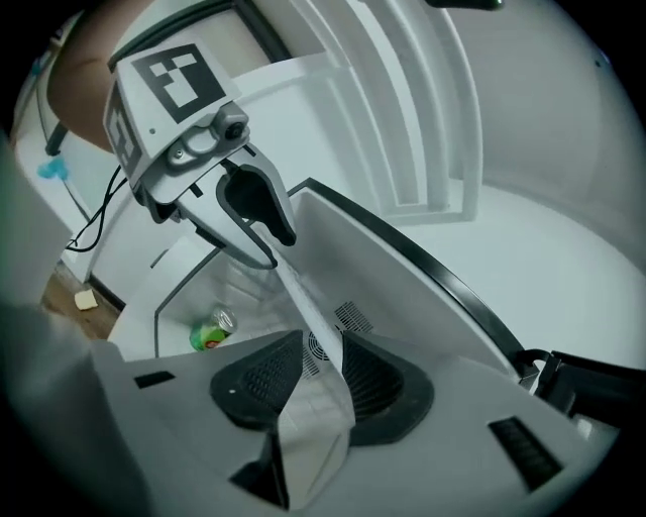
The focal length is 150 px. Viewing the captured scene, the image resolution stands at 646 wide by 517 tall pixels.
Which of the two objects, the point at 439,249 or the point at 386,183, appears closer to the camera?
the point at 439,249

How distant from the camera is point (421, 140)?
0.629 metres

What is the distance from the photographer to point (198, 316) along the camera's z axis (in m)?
0.272

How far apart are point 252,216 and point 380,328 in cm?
30.8

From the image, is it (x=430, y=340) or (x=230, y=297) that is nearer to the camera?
(x=430, y=340)

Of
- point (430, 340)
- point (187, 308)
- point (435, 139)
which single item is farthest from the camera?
point (435, 139)

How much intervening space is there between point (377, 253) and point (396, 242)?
3.1 centimetres

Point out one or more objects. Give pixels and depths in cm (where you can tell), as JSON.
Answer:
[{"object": "green can", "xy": [213, 330], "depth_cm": 24.9}, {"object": "shelf", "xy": [304, 304]}]

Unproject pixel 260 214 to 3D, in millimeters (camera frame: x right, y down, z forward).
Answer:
(-63, -45, 149)

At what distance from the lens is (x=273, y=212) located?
14.2 centimetres

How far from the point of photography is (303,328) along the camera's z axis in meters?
0.337

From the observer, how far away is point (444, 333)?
0.135 meters

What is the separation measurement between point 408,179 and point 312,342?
1.131m

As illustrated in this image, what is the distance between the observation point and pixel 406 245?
5.87 inches

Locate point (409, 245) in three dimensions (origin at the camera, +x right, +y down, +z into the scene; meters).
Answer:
(0.092, -0.013, 0.148)

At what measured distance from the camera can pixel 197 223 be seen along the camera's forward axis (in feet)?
0.300

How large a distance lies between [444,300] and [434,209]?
1.036 m

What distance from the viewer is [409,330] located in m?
0.235
